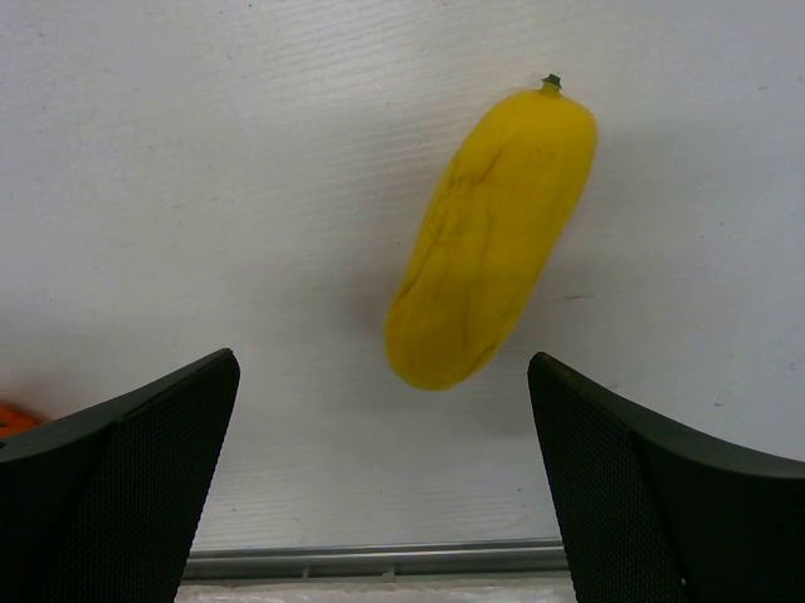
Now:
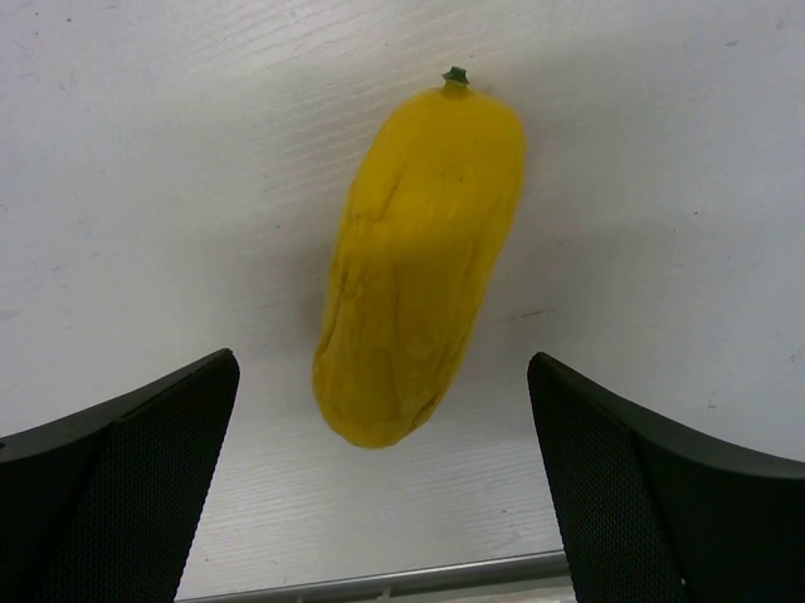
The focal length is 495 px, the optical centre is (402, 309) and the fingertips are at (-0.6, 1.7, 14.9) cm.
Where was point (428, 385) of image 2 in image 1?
[492, 330]
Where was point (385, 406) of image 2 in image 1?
[454, 344]
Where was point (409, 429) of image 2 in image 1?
[468, 371]
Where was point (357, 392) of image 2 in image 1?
[431, 330]
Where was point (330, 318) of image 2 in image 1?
[416, 266]
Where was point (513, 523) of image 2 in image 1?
[525, 503]
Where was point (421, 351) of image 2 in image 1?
[493, 300]
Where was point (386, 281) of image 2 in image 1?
[478, 233]
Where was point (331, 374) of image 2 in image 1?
[407, 316]
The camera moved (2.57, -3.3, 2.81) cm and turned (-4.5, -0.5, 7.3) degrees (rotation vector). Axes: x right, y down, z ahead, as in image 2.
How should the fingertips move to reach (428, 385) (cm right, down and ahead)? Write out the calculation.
In image 1: (492, 330)
Lens distortion: small
Without the rotation = (492, 330) rotated by (4.5, 0.5, -7.3) degrees = (496, 279)
Shift in y = 279 - 385 = -106 px
Pixels from centre = 279 - 309 = -30 px
Depth = (focal length * move down - pixels from centre * move ahead) / shift = (495 * (-3.3) - (-30) * 2.81) / (-106) = (-1633.5 - (-84.3)) / (-106) = -1549.2 / (-106) = 14.6 cm
Right of the camera = (x - centre x) * depth / focal length = (428 - 402) * 14.6 / 495 = 0.8 cm
Down from the camera = (y - centre y) * depth / focal length = (385 - 309) * 14.6 / 495 = 2.2 cm
Offset = (right, down, depth) - fingertips = (0.8, 2.2, 14.6) - (-0.6, 1.7, 14.9) = (1.4, 0.5, -0.3) cm
Between the fingers? yes
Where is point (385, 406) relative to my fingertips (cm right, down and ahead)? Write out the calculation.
In image 1: (454, 344)
Lens distortion: small
Without the rotation = (454, 344) rotated by (4.5, 0.5, -7.3) degrees = (460, 298)
Shift in y = 298 - 406 = -108 px
Pixels from centre = 298 - 309 = -11 px
Depth = (focal length * move down - pixels from centre * move ahead) / shift = (495 * (-3.3) - (-11) * 2.81) / (-108) = (-1633.5 - (-30.91)) / (-108) = -1602.59 / (-108) = 14.8 cm
Right of the camera = (x - centre x) * depth / focal length = (385 - 402) * 14.8 / 495 = -0.5 cm
Down from the camera = (y - centre y) * depth / focal length = (406 - 309) * 14.8 / 495 = 2.9 cm
Offset = (right, down, depth) - fingertips = (-0.5, 2.9, 14.8) - (-0.6, 1.7, 14.9) = (0.1, 1.2, -0.1) cm
Between the fingers? yes
